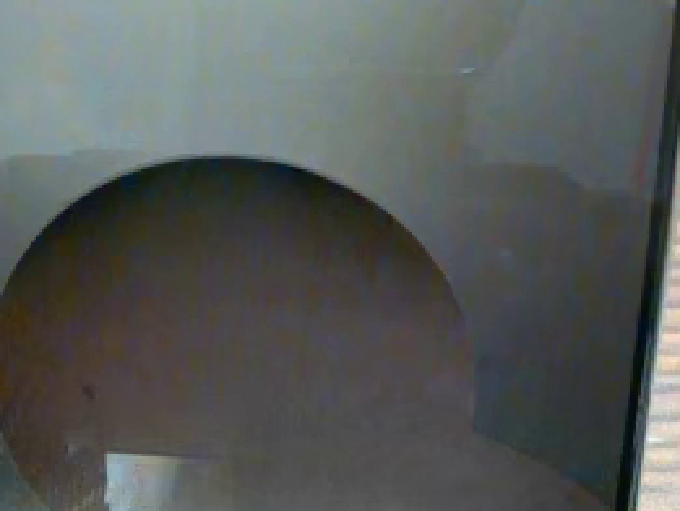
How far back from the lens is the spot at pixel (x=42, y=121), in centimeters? approx. 7.0 cm
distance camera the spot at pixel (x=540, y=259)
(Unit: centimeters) approx. 7.7 cm
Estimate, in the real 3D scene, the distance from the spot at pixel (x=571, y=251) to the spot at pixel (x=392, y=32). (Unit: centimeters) approx. 2.5 cm
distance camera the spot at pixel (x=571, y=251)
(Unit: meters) approx. 0.077 m
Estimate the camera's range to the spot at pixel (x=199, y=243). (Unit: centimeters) approx. 7.4 cm
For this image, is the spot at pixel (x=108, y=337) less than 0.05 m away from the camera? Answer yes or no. no
